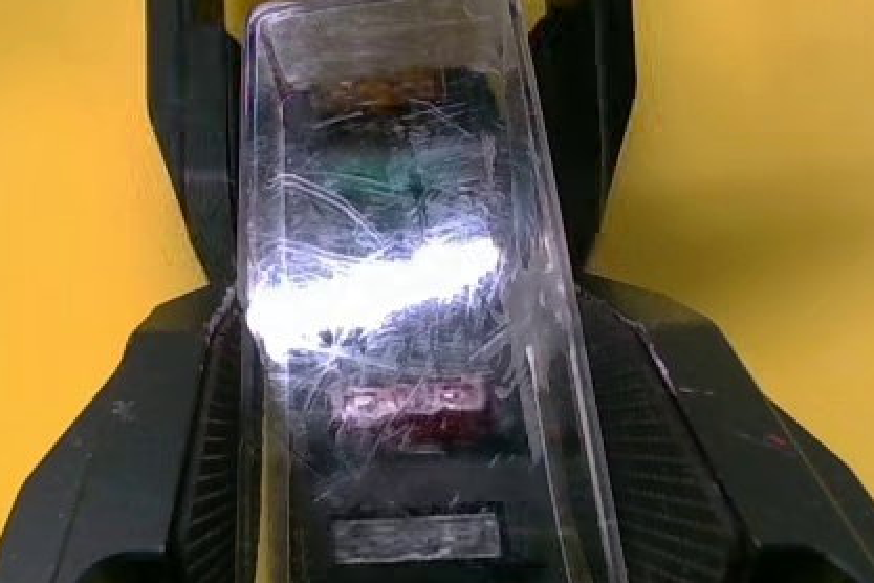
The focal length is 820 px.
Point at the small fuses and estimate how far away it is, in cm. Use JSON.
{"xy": [420, 537], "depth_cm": 8.0}
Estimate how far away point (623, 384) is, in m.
0.078
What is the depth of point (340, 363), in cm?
8.9
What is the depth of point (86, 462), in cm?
6.5
